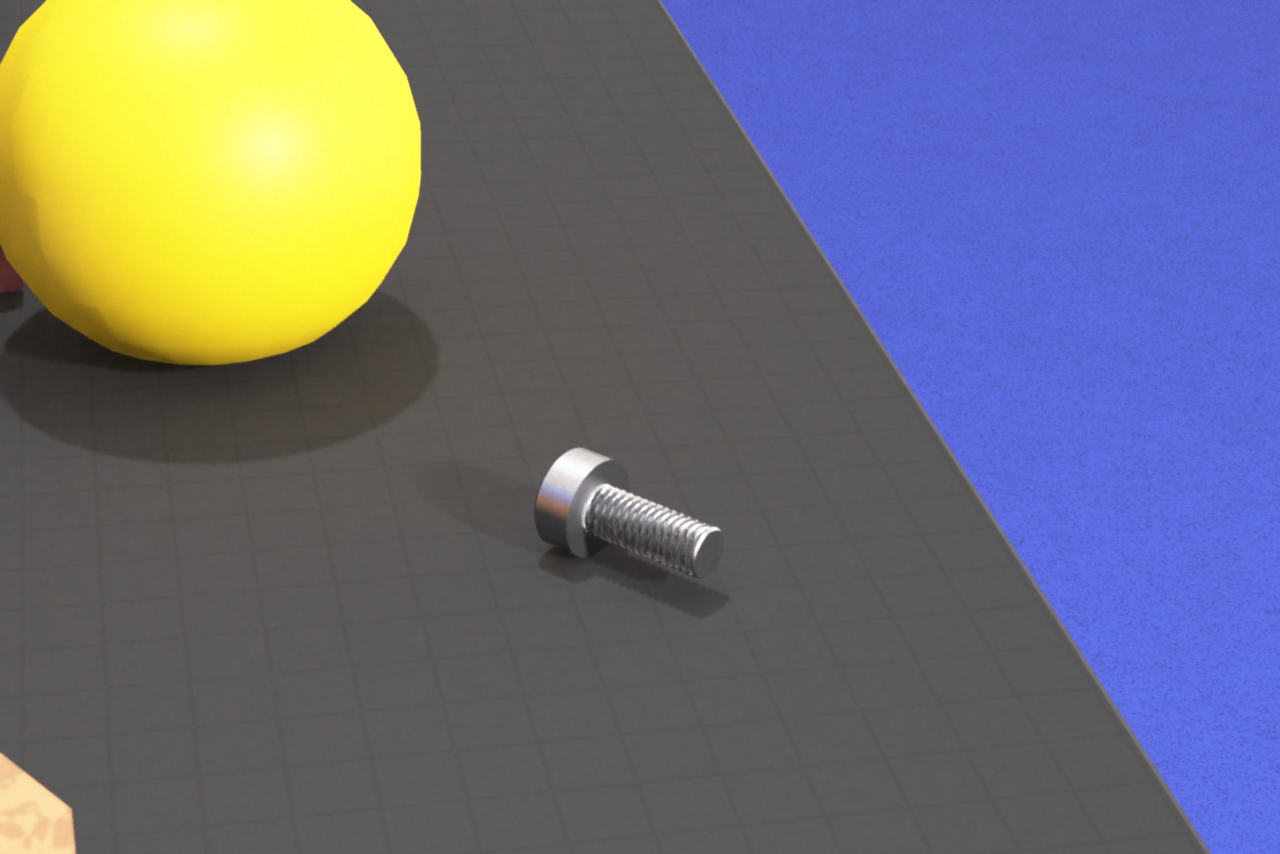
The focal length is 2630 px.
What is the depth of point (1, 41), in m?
0.578
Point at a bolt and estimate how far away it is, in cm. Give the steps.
Location: (607, 513)
Edge pixels: (540, 485), (720, 557)
Size in pixels = √((720 - 540)² + (557 - 485)²) = 194 px
Physical size ≈ 2.9 cm
Distance = focal length · physical size / size in pixels = 2630 · 2.9 / 194 = 39.3 cm
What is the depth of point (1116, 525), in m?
2.223
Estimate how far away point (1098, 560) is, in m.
2.171
